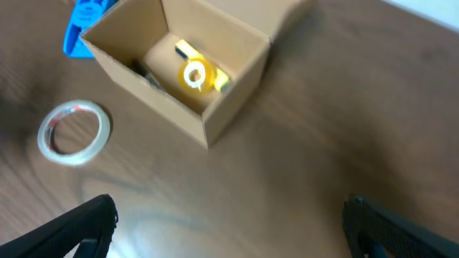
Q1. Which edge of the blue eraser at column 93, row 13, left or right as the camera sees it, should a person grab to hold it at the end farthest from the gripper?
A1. left

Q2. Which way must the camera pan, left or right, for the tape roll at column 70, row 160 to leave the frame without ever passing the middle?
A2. right

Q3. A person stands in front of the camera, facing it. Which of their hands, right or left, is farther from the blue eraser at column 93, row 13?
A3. left

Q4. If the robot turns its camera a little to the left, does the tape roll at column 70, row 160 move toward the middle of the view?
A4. yes

